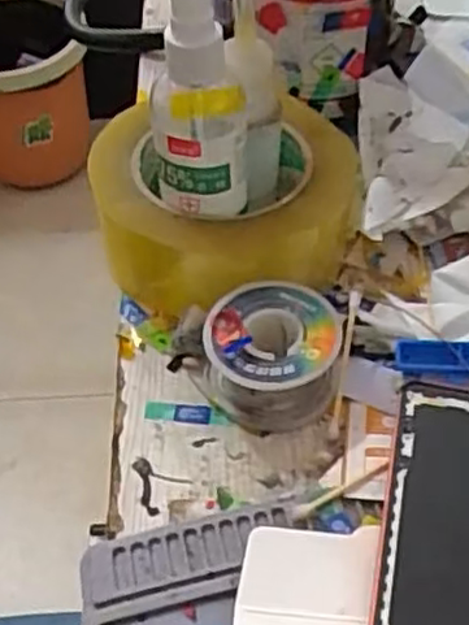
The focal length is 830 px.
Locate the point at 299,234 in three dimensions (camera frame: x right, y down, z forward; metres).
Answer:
(0.028, -0.033, 0.354)

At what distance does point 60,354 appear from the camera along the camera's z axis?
53.23 inches

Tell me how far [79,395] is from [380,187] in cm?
99.0

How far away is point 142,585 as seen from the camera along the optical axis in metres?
0.290

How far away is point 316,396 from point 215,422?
1.69 inches

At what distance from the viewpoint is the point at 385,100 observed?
1.352ft

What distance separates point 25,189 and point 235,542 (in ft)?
4.790

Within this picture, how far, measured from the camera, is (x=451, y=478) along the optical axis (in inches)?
11.82

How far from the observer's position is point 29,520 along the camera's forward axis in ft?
3.995

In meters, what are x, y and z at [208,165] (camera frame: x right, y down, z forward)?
(-0.011, -0.060, 0.339)

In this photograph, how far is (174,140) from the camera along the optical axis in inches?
13.12

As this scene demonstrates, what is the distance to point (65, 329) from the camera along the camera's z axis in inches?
53.63

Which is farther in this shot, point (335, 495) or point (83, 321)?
point (83, 321)

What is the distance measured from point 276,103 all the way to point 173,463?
0.165 meters

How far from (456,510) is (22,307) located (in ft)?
3.995

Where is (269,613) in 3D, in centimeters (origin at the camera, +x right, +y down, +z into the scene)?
(1.1, 9.9, 27.2)

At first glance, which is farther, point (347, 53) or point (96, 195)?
point (347, 53)

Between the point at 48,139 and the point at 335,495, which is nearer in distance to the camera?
the point at 335,495

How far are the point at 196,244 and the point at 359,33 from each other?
0.480 feet

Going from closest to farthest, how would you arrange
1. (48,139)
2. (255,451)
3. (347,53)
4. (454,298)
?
(255,451)
(454,298)
(347,53)
(48,139)

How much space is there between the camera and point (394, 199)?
38.4cm

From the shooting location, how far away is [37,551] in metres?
1.203

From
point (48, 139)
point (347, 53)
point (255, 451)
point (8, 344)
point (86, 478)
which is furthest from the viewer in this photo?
point (48, 139)
